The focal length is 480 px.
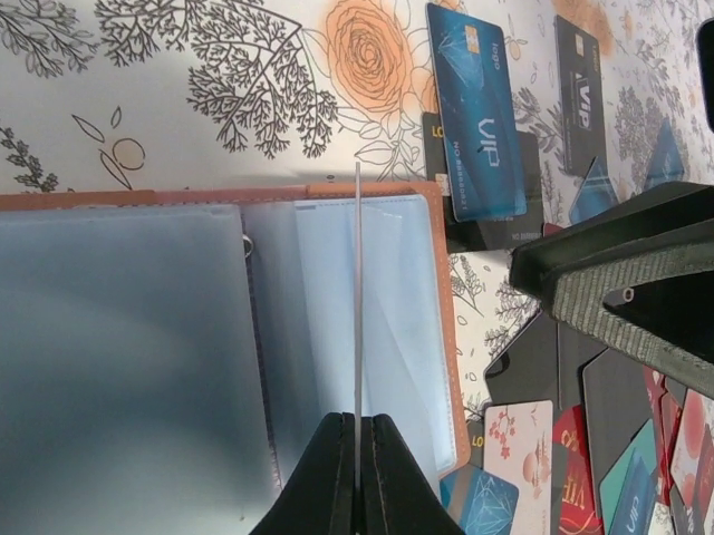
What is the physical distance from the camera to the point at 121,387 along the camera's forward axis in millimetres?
97

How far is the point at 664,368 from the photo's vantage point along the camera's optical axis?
14.6 centimetres

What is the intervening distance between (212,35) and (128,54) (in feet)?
0.078

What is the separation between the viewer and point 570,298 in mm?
144

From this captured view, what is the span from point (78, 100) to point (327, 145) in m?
0.069

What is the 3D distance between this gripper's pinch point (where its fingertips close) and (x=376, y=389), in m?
0.051

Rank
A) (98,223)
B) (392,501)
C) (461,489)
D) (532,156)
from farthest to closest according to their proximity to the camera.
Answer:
(532,156), (461,489), (98,223), (392,501)

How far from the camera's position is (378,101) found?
0.165 m

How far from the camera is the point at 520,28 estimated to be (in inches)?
9.09

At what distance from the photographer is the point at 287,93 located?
0.141m

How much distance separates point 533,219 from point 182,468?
0.187 metres

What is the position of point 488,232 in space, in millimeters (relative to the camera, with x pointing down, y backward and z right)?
(-15, -204, 55)

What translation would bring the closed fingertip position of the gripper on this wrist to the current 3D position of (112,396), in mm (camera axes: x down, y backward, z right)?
(-8, -1, -50)

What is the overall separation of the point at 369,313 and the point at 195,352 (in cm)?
5.4

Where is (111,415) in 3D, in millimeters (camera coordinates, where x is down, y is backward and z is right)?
(30, -96, -50)

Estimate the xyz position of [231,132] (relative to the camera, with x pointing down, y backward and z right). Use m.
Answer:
(-0.036, -0.128, -0.034)

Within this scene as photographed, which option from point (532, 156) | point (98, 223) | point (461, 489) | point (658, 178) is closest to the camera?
point (98, 223)

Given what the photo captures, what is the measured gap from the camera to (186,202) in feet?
0.392

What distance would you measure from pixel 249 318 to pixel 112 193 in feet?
0.138

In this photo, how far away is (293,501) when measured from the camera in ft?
0.201

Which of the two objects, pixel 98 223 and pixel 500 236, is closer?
pixel 98 223

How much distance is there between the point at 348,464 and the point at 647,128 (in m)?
0.360

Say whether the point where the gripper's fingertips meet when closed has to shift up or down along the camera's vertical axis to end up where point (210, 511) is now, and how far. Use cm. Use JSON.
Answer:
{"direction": "down", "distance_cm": 2.1}

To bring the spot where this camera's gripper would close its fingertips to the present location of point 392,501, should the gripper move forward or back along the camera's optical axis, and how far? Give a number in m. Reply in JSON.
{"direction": "back", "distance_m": 0.035}

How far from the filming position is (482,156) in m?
0.202

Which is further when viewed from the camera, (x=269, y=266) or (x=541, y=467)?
(x=541, y=467)

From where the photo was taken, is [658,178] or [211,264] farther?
[658,178]
